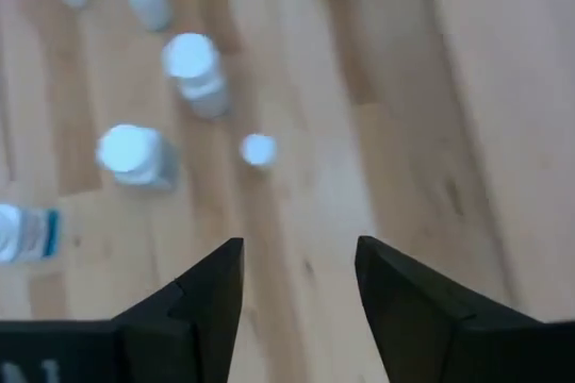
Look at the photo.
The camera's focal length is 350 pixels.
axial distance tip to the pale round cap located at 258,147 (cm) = 19.3
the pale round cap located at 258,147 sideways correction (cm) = 1.8 to the left
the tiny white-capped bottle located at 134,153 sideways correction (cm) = 11.6 to the left
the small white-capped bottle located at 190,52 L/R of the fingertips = left
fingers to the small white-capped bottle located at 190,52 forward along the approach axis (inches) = 8.2
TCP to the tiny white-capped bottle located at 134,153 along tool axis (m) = 0.171
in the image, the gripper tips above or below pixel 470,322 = above
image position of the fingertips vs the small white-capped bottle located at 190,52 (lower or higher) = lower
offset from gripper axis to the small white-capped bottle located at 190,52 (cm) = 7.4 to the left, 6.6 up
